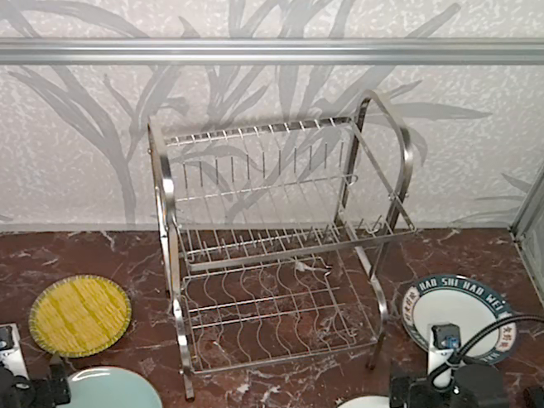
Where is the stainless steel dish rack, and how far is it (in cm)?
(272, 254), 75.9 cm
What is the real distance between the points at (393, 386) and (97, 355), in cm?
48.2
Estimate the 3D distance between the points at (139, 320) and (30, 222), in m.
0.365
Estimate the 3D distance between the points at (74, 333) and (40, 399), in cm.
21.3
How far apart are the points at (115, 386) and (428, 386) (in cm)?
48.0
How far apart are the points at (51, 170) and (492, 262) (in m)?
0.874
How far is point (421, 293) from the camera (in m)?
1.126
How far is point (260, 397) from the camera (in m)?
0.996
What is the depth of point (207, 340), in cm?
107.2
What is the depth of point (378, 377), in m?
1.024
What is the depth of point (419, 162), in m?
1.179
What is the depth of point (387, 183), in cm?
84.2
